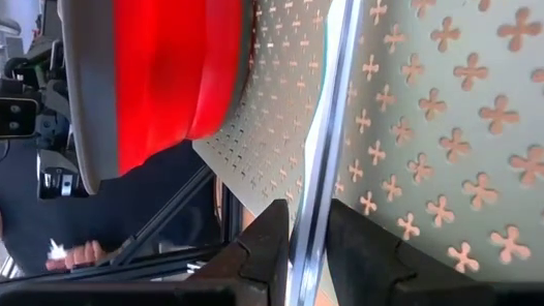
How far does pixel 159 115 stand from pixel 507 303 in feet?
0.458

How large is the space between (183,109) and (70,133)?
0.947 feet

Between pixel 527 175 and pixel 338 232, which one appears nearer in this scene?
pixel 527 175

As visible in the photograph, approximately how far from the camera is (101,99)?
0.398ft

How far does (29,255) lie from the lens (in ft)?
2.044

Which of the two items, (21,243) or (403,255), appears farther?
(21,243)

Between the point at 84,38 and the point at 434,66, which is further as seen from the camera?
the point at 84,38

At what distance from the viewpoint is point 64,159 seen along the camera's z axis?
0.354 m

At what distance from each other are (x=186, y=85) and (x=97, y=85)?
0.041 metres

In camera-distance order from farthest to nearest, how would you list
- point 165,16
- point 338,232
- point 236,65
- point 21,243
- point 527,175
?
point 21,243, point 236,65, point 165,16, point 338,232, point 527,175

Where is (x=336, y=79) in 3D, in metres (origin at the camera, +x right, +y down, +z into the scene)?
(0.019, -0.021, 0.097)

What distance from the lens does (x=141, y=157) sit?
0.532 feet

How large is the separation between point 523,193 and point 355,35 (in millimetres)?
58

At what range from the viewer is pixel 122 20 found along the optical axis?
4.57 inches

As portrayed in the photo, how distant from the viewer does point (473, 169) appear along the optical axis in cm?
7.2

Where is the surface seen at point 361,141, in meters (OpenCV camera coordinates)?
(0.028, -0.004, 0.105)

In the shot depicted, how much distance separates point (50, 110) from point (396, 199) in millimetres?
396

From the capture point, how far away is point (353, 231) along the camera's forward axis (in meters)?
0.080

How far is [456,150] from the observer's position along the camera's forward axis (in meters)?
0.076

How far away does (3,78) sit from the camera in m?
0.356

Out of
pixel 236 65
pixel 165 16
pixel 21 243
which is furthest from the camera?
pixel 21 243

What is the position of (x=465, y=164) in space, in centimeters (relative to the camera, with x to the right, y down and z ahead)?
(4.3, 0.3, 7.4)

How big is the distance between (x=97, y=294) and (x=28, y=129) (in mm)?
427
